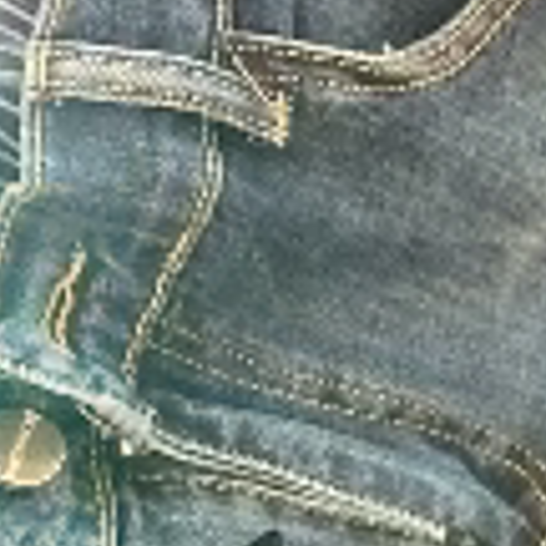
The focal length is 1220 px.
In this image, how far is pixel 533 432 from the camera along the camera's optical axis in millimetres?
301

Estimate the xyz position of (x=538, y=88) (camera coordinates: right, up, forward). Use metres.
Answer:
(0.066, 0.046, 0.301)

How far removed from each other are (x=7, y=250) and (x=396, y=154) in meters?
0.093

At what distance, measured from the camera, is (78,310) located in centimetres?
25.0

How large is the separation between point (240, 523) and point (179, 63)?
0.098m

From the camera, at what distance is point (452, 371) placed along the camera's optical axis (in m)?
0.293

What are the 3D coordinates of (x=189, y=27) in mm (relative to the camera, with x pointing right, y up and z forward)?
(-17, 51, 260)

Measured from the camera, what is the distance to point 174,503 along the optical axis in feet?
0.822

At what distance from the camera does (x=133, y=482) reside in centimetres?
24.8

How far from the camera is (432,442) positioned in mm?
288

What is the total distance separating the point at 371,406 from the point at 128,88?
91 millimetres

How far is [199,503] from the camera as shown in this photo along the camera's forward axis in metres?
0.253

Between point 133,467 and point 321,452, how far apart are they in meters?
0.044

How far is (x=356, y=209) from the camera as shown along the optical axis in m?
0.281

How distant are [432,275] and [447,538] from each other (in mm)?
63

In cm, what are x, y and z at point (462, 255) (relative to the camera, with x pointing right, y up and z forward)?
(4.6, 0.4, 29.6)

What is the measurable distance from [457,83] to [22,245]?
11.1 centimetres

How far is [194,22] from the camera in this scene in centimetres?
26.1
